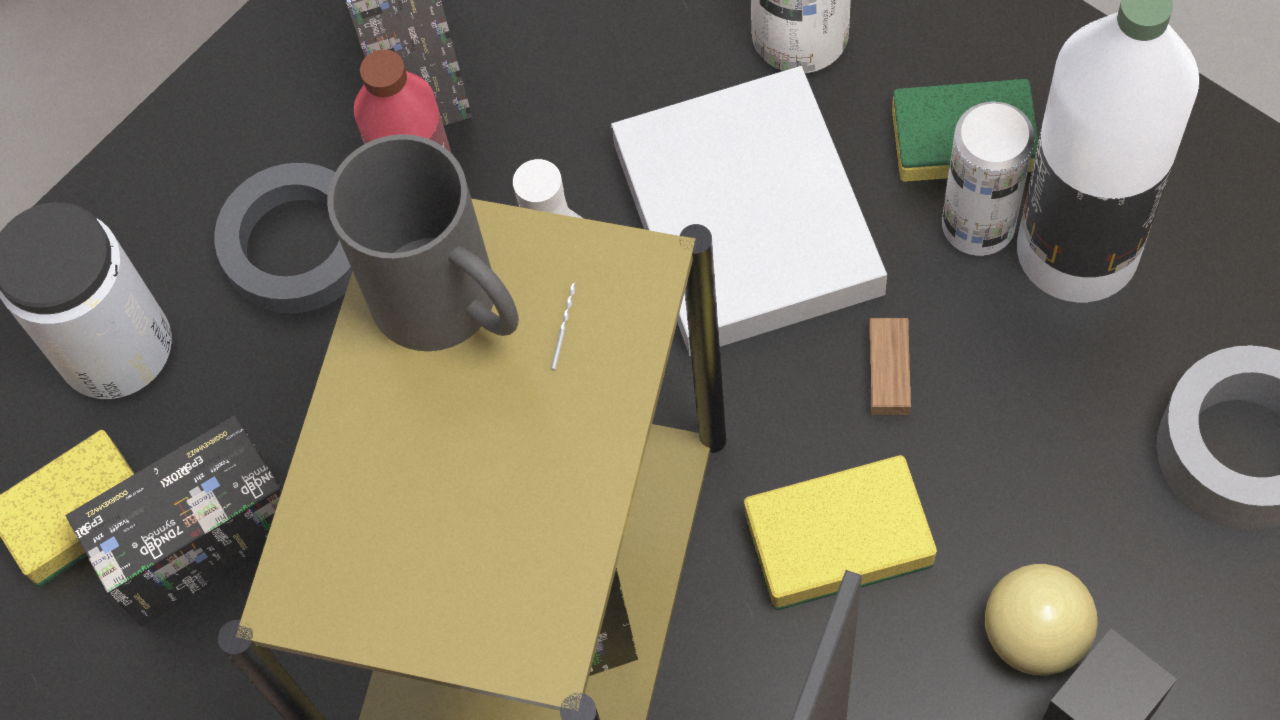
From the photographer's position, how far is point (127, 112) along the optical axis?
2.532 m

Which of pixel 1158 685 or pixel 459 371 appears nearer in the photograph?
pixel 459 371

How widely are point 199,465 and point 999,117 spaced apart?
1.918 ft

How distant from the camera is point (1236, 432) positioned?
1.424 meters

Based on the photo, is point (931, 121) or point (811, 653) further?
point (931, 121)

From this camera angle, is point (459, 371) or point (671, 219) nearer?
point (459, 371)

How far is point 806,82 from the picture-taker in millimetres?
1521

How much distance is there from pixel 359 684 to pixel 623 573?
193mm

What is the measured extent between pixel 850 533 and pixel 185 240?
54.6 centimetres

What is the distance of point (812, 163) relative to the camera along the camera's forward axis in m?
1.493

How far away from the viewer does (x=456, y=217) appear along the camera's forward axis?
3.451 ft

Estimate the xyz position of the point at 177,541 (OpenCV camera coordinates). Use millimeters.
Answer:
(-304, 119, 1357)

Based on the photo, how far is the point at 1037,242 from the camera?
4.696 feet

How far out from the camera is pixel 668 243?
1167mm

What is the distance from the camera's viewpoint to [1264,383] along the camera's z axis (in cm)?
140.2

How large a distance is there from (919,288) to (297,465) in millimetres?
540

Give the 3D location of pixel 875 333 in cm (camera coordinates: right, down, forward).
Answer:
(16.6, -1.9, 145.4)
